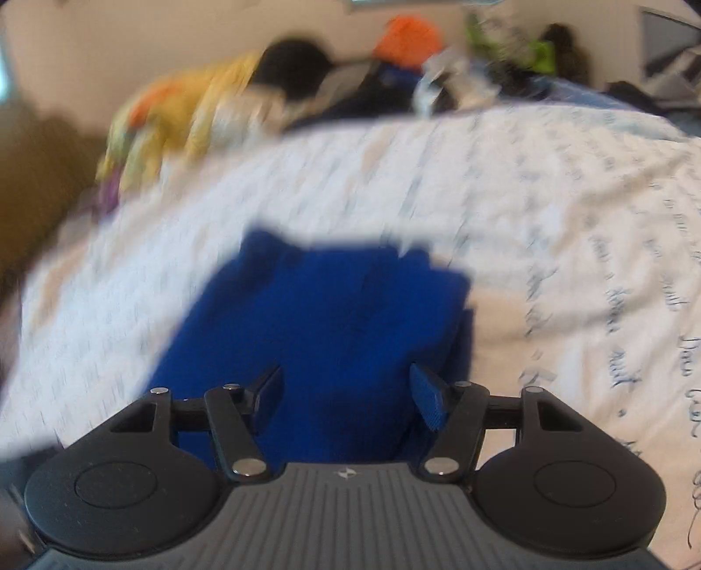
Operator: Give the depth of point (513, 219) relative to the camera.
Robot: In camera coordinates, point (513, 219) has a depth of 0.279 meters.
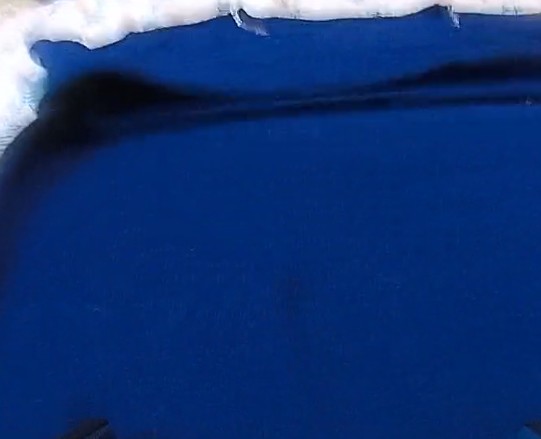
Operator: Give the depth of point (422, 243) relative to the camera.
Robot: In camera coordinates, point (422, 243) has a depth of 0.203 meters.
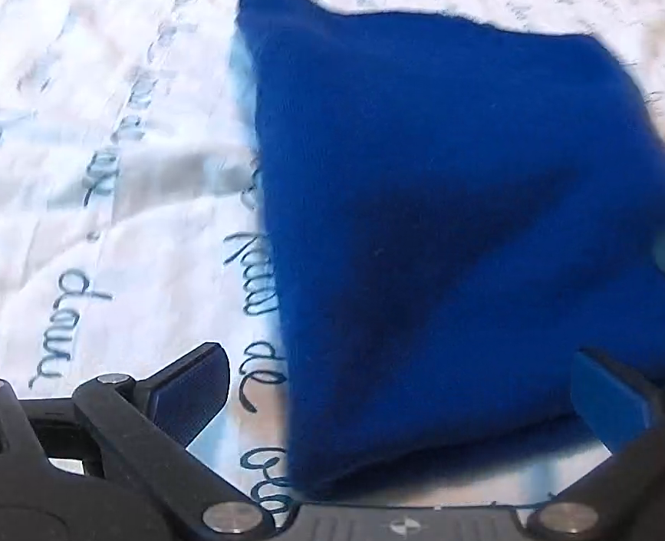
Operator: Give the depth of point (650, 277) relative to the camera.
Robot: In camera coordinates, point (650, 277) has a depth of 0.196 meters.
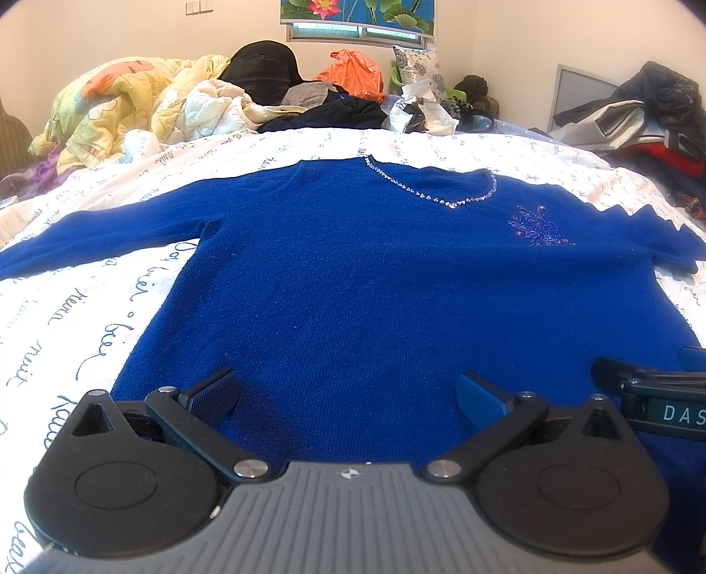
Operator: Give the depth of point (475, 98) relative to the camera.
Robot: In camera coordinates, point (475, 98) has a depth of 2.197 meters.
